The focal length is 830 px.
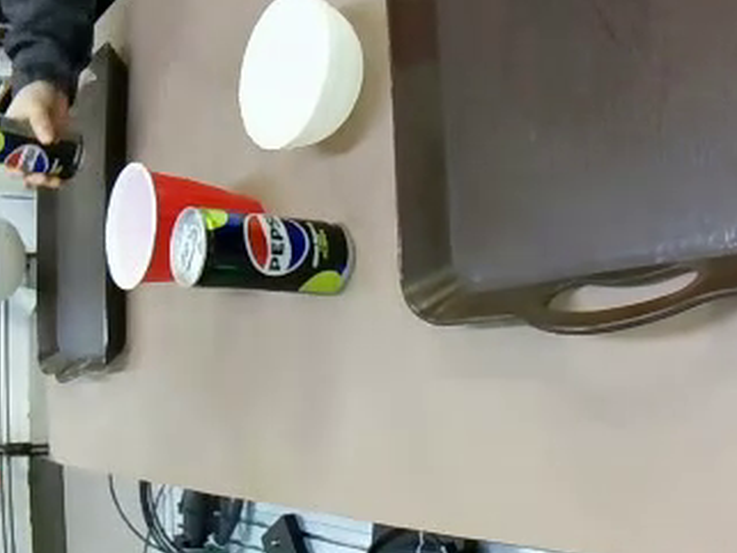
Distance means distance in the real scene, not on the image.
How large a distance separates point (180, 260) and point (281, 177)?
0.15m

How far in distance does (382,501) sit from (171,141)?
1.483ft

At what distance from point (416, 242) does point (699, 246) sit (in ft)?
0.58

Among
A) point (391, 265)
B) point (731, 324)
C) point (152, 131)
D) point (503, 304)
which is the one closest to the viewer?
point (731, 324)

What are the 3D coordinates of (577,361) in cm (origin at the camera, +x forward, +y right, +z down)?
(41.9, 10.8, 4.2)

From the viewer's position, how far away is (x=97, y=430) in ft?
3.15

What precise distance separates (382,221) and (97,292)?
505mm

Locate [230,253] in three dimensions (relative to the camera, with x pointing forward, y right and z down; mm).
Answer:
(514, -85, -15)

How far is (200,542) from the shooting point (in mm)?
975

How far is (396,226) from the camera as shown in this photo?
1.769 feet

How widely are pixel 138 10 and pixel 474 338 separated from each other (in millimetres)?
646

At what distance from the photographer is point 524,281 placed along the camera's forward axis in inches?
17.60

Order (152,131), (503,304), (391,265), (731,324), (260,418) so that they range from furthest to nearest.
1. (152,131)
2. (260,418)
3. (391,265)
4. (503,304)
5. (731,324)

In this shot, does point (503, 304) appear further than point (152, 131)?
No

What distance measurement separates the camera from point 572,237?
0.42m

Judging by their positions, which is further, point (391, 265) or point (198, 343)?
point (198, 343)

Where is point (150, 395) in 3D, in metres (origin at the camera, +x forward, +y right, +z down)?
(0.835, -0.225, 0.121)

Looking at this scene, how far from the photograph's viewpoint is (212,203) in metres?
0.64

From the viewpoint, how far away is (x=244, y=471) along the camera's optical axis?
2.223 feet

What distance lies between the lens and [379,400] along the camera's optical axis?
0.54m

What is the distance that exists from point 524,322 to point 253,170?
339 mm

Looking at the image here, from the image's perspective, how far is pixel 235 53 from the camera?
0.72 m

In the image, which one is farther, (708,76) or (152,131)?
(152,131)
